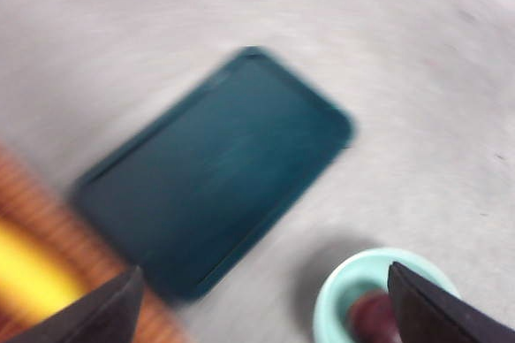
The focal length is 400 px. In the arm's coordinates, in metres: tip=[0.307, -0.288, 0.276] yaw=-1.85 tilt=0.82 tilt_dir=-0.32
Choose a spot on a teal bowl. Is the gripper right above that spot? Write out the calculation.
Teal bowl: pixel (363, 271)
Where the gripper would land: (258, 342)
Gap right in the image ~ 0.098 m
Gap up in the image ~ 0.061 m
Image right, in the arm's axes = (cos(yaw), sin(yaw)) = (cos(-1.85), sin(-1.85)) = (-0.276, -0.961)
Image up, in the arm's axes = (-sin(yaw), cos(yaw)) = (0.961, -0.276)
Move = gap right * image right + gap up * image up = 0.098 * (-0.276, -0.961) + 0.061 * (0.961, -0.276) = (0.032, -0.111) m
Target = tip + move = (0.307, -0.288) + (0.032, -0.111) = (0.339, -0.399) m
Distance to move = sqrt(0.032**2 + (-0.111)**2) = 0.116 m
Lined up (within 0.02 m)? 0.116 >= 0.02, so no
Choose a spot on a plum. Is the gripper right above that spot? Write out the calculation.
Plum: pixel (371, 322)
Where the gripper would land: (258, 342)
Gap right in the image ~ 0.086 m
Gap up in the image ~ 0.011 m
Image right, in the arm's axes = (cos(yaw), sin(yaw)) = (cos(-1.85), sin(-1.85)) = (-0.276, -0.961)
Image up, in the arm's axes = (-sin(yaw), cos(yaw)) = (0.961, -0.276)
Move = gap right * image right + gap up * image up = 0.086 * (-0.276, -0.961) + 0.011 * (0.961, -0.276) = (-0.013, -0.086) m
Target = tip + move = (0.307, -0.288) + (-0.013, -0.086) = (0.294, -0.374) m
Distance to move = sqrt((-0.013)**2 + (-0.086)**2) = 0.087 m
Lined up (within 0.02 m)? 0.087 >= 0.02, so no
